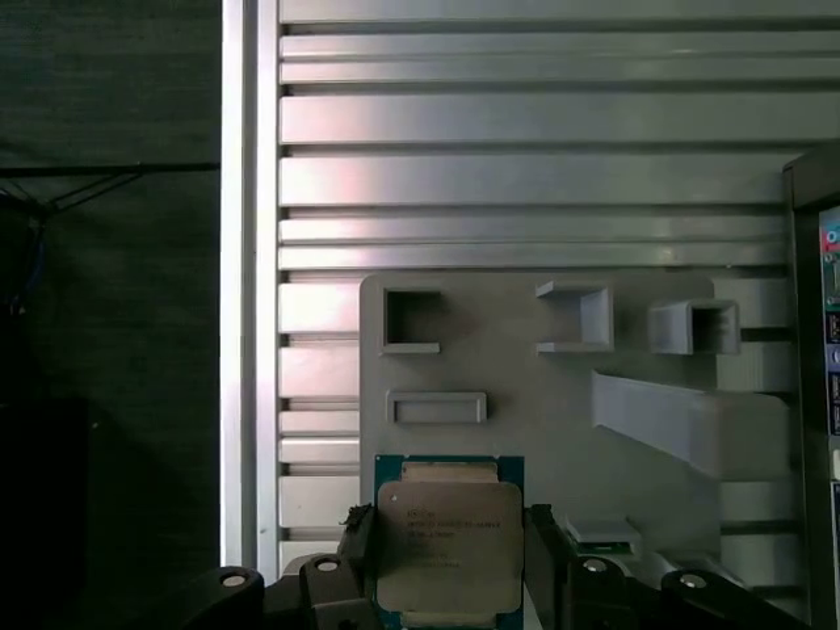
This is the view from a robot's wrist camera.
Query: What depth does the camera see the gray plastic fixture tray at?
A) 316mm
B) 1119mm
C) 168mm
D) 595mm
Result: A)
